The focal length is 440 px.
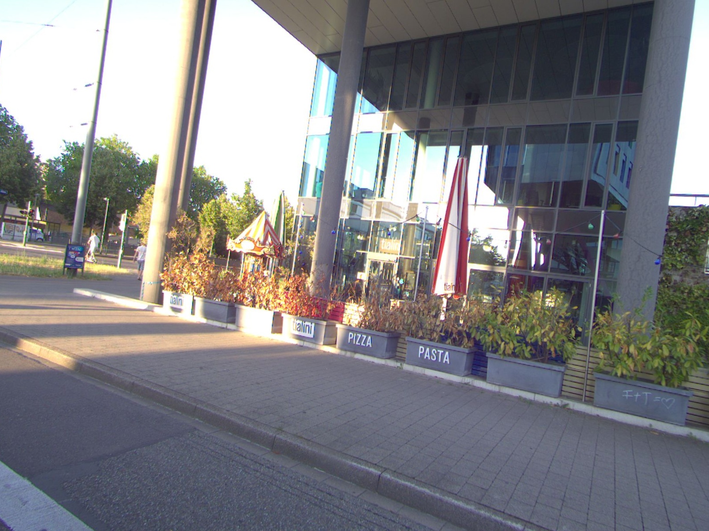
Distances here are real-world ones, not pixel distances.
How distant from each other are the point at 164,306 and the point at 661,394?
37.4 ft

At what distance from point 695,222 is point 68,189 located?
6577cm

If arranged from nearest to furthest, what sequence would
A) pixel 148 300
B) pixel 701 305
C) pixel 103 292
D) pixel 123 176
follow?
pixel 148 300
pixel 103 292
pixel 701 305
pixel 123 176

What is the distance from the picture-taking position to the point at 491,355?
20.2 feet

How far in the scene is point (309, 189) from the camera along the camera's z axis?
64.4 ft

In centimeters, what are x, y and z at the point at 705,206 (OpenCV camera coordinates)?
(1305, -209, 1598)

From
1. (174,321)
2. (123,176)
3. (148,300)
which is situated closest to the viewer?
(174,321)

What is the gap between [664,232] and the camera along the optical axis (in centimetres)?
718

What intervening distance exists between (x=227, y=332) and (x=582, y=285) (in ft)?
35.1

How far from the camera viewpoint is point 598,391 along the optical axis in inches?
216

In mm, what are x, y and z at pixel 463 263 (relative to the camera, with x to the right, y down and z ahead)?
(2632, -42, 10510)

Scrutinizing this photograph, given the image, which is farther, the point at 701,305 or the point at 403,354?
the point at 701,305

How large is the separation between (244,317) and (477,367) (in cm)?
458

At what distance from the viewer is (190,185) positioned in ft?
46.0

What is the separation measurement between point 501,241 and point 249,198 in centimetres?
2683

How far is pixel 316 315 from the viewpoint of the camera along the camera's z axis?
8511mm

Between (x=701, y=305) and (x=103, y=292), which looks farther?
(x=701, y=305)

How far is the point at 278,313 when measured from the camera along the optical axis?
835 cm

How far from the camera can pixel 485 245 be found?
74.9m

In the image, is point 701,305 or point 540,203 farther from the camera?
point 701,305

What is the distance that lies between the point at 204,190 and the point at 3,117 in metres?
27.2

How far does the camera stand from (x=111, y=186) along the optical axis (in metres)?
58.2

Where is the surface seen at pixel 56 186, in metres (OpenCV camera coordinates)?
(-41.25, -10.45, 62.02)
